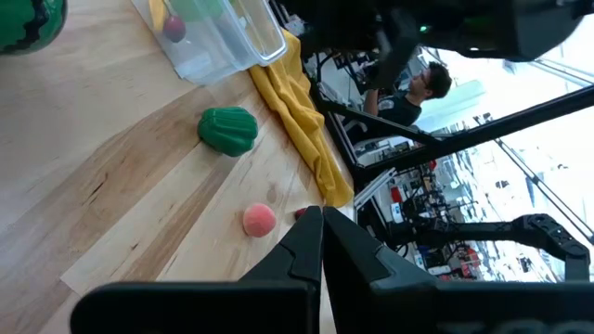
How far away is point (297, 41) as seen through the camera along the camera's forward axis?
0.587m

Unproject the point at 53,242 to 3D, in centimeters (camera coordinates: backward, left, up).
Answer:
(-15.2, 12.6, -3.7)

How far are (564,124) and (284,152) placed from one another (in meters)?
4.105

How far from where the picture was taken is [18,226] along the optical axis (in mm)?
141

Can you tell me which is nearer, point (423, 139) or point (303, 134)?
point (303, 134)

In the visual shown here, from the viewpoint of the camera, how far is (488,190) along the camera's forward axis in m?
3.677

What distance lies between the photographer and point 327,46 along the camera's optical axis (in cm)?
28.0

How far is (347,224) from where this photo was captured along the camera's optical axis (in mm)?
88

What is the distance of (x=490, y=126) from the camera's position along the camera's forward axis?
0.684m

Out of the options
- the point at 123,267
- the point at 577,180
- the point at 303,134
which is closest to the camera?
the point at 123,267

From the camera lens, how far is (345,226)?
0.283 feet

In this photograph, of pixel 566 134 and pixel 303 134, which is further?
pixel 566 134

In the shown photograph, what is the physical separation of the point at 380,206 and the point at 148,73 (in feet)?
2.693

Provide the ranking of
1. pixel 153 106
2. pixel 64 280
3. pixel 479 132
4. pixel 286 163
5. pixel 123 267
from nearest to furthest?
1. pixel 64 280
2. pixel 123 267
3. pixel 153 106
4. pixel 286 163
5. pixel 479 132

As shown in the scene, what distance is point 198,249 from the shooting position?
0.787ft

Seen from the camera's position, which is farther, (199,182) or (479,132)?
(479,132)

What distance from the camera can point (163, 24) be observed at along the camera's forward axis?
0.256m

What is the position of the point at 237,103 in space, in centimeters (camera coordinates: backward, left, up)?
(-38.2, 7.9, 8.5)

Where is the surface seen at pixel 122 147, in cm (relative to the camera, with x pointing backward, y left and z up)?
(-20.7, 12.2, 1.6)

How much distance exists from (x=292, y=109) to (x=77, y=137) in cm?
36.6

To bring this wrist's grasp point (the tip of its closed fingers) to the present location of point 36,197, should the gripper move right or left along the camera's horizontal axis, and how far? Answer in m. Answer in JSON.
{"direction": "left", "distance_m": 0.144}

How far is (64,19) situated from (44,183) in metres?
0.084

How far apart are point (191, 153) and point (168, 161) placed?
0.032 metres

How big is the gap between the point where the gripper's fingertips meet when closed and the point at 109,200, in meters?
0.150

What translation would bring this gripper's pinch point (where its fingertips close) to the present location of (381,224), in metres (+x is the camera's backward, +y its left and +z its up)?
(-0.804, -0.241, -0.148)

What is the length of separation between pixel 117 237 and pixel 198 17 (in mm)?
183

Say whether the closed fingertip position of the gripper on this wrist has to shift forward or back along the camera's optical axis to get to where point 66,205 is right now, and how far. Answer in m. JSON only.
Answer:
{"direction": "forward", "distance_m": 0.053}
